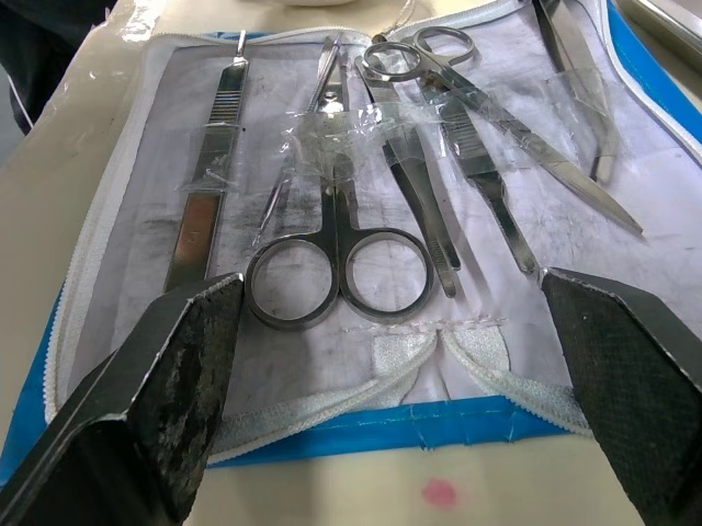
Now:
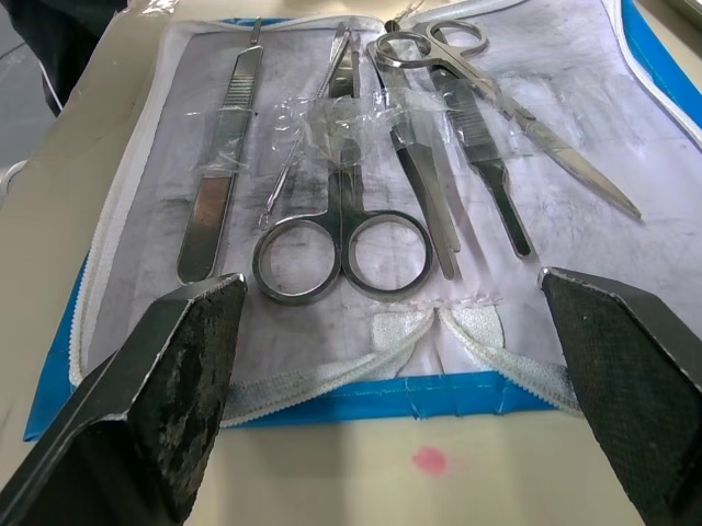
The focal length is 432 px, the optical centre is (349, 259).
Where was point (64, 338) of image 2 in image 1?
[37, 375]
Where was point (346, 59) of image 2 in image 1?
[334, 74]
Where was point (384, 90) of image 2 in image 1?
[374, 105]
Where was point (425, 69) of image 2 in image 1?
[414, 82]
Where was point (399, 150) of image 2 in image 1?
[393, 165]
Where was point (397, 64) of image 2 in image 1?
[386, 77]
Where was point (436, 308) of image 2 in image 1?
[438, 330]
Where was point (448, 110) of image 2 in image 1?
[442, 122]
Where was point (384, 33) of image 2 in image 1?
[371, 45]
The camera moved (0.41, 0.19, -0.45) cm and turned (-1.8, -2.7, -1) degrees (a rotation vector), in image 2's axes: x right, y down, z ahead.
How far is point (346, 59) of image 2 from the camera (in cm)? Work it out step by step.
Same point in image 1: (334, 74)
Lens distortion: small
With the camera's turn undone = (334, 74) rotated by (1.8, 2.7, 1) degrees = (358, 58)
Shift in x = 358 - 346 = 12 px
Pixels from centre = 358 - 349 = 9 px
Depth = (focal length · move right - pixels from centre · move ahead) / shift = (432 · 0.41 - 9 · (-0.45)) / 12 = (177.12 - (-4.05)) / 12 = 181.17 / 12 = 15.1 cm
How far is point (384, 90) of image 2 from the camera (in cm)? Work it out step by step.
Same point in image 1: (374, 105)
Lens distortion: small
With the camera's turn undone = (374, 105) rotated by (1.8, 2.7, 1) degrees = (398, 90)
Shift in x = 398 - 384 = 14 px
Pixels from centre = 398 - 349 = 49 px
Depth = (focal length · move right - pixels from centre · move ahead) / shift = (432 · 0.41 - 49 · (-0.45)) / 14 = (177.12 - (-22.05)) / 14 = 199.17 / 14 = 14.2 cm
